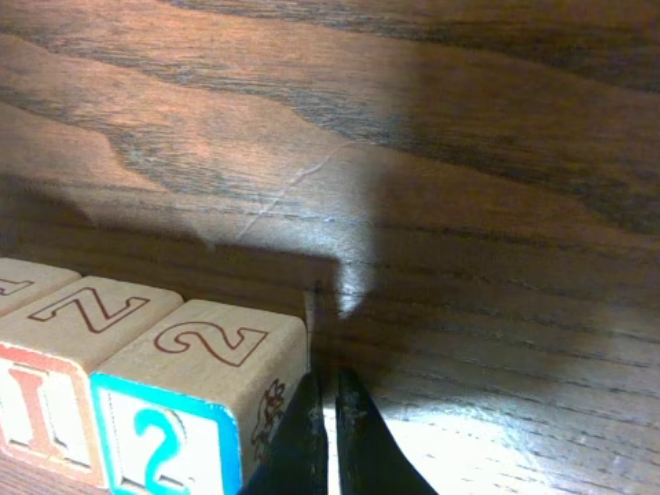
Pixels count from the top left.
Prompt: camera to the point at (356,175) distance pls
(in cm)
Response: 8.1 centimeters.

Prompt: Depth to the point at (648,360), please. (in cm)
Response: 7.6 centimeters.

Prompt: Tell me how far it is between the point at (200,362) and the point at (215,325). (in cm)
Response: 1.2 centimeters.

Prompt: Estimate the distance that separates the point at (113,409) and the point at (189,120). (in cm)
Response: 5.6 centimeters.

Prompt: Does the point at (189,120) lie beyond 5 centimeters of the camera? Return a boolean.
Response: True

